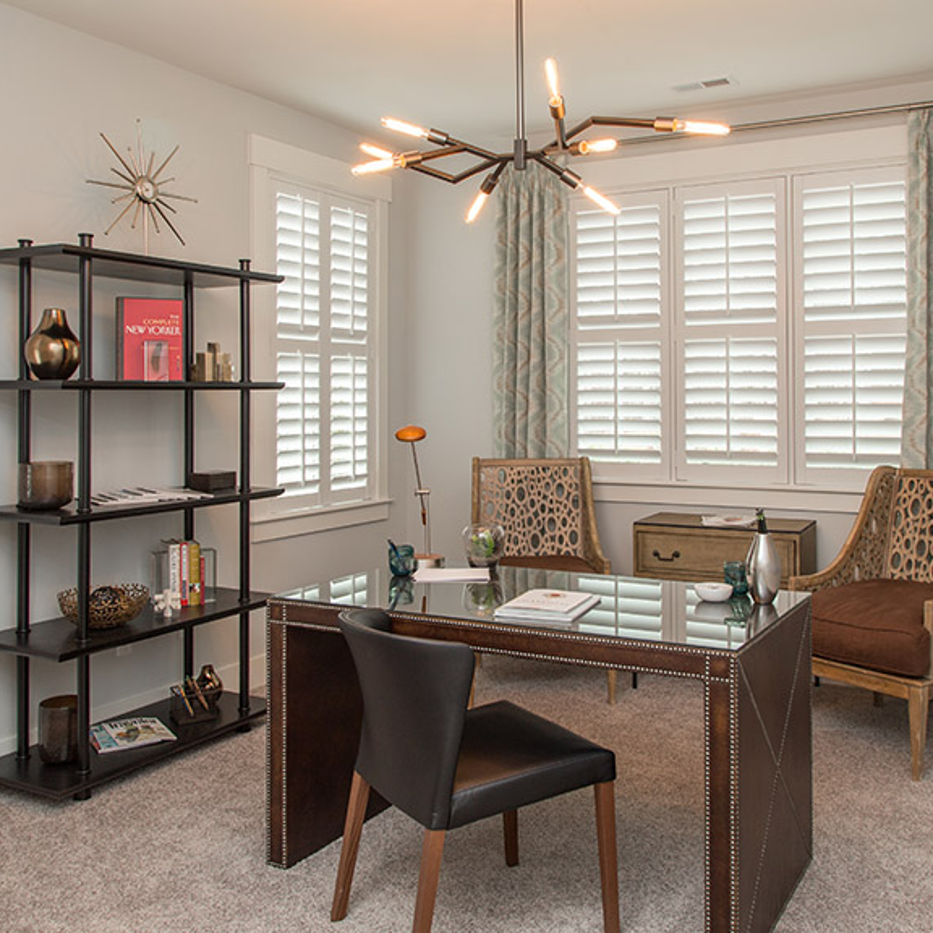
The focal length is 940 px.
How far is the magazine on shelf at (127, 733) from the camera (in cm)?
350.2
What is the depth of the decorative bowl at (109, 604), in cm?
335.2
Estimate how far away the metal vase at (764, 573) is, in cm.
249.0
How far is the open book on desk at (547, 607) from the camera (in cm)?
254.3
